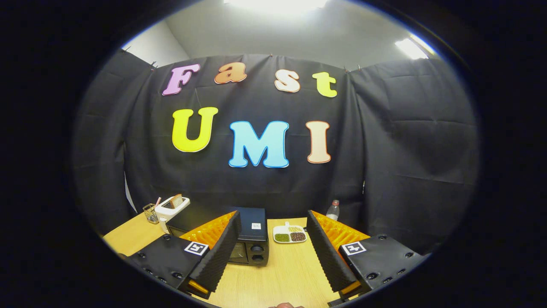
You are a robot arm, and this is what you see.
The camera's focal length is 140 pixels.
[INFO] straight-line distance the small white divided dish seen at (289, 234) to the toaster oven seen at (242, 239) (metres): 0.312
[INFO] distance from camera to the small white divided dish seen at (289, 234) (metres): 0.531
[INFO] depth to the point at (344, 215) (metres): 0.804
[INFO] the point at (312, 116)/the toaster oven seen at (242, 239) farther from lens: point at (312, 116)
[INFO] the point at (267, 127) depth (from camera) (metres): 0.757
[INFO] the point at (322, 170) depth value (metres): 0.818
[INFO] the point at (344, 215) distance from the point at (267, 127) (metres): 0.857
